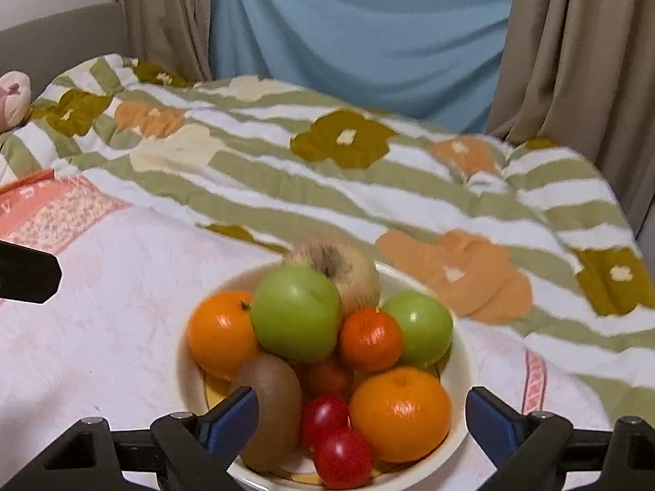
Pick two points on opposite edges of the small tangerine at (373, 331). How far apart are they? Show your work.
Physical span ~ 3.8 cm
Edge pixels: (363, 373), (379, 309)
Apparent span = sqrt((379 - 363)**2 + (373 - 309)**2) = 66 px
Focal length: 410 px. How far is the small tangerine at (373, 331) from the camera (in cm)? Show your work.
Depth = focal length * physical span / apparent span = 410 * 3.8 / 66 = 23.6 cm
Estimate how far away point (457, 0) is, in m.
1.086
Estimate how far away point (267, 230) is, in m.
0.709
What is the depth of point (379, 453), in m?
0.215
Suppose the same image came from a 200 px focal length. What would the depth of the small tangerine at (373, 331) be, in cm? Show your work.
Depth = focal length * physical span / apparent span = 200 * 3.8 / 66 = 11.5 cm
